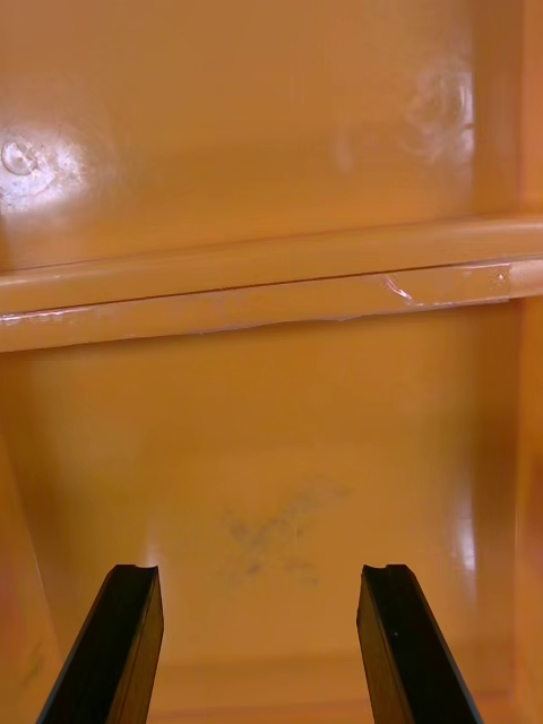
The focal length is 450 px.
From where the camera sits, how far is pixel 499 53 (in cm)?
21.5

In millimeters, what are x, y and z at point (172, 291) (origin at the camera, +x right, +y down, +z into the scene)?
(-35, -28, 177)

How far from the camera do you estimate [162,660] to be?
0.964 ft

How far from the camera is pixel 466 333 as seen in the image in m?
0.24

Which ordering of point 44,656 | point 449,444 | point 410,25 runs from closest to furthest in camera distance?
point 410,25
point 449,444
point 44,656

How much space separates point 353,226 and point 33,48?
18.0 cm

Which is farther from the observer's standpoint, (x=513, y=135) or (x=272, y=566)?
(x=272, y=566)

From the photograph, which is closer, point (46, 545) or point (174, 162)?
point (174, 162)

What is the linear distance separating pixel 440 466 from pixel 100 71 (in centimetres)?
27.9

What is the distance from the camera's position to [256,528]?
10.71 inches

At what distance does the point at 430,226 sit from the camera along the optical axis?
0.567 ft

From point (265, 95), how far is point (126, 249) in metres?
0.10

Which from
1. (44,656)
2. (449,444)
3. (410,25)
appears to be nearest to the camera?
(410,25)

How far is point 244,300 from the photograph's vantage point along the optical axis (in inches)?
6.99

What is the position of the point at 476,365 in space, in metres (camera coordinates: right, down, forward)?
(0.120, 0.002, 0.248)

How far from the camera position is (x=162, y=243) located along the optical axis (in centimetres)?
23.6

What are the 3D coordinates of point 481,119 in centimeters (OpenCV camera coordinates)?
(11.0, -12.1, 22.1)

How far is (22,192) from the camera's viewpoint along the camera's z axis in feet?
0.76

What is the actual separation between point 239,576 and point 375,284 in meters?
0.20

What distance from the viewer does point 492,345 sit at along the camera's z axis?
0.25 metres

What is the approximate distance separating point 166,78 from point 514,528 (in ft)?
1.04

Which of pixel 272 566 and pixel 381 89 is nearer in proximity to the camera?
pixel 381 89

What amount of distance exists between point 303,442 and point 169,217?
0.475 feet
